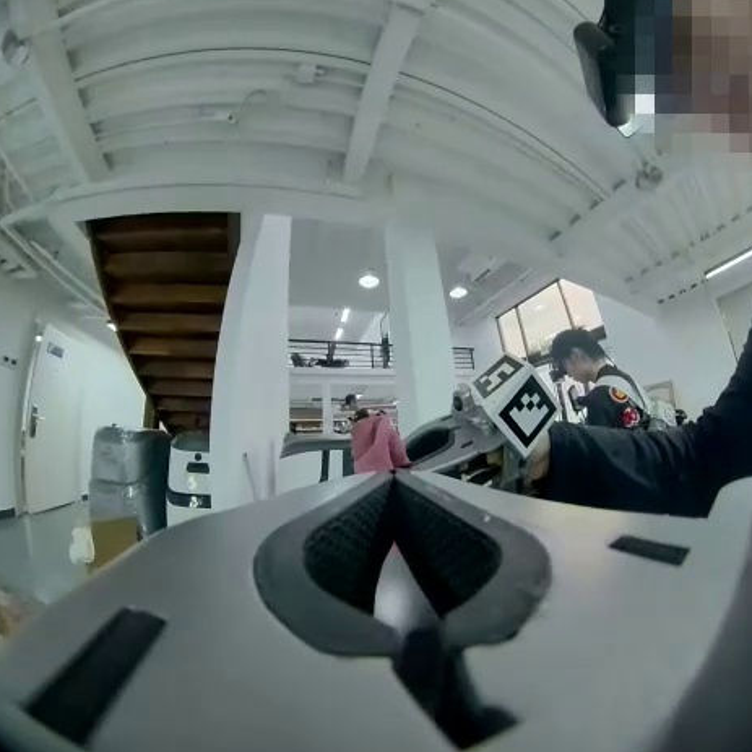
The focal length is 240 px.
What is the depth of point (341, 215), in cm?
140.8
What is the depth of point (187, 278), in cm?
160.3
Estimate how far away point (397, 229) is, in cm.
130.7
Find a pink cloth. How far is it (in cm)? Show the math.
Pixel: (377, 440)
Edge pixels: (353, 442), (400, 438)
Size in the image = √((400 - 353)² + (442 - 438)²) = 47 px
Actual size ≈ 4.7 cm
Distance = focal length · actual size / size in the image = 240 · 4.7 / 47 = 24.0 cm
